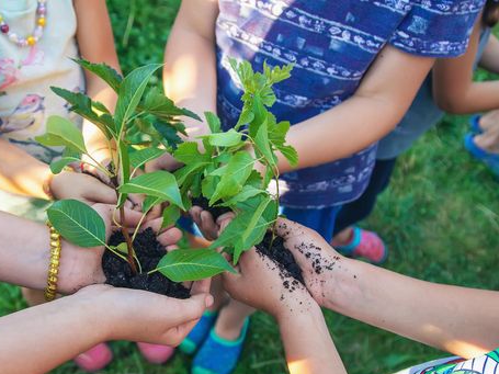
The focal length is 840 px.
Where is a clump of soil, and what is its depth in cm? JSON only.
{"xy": [148, 264], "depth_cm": 79.9}
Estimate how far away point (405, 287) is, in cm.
83.1
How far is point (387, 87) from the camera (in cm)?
88.4
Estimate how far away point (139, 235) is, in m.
0.816
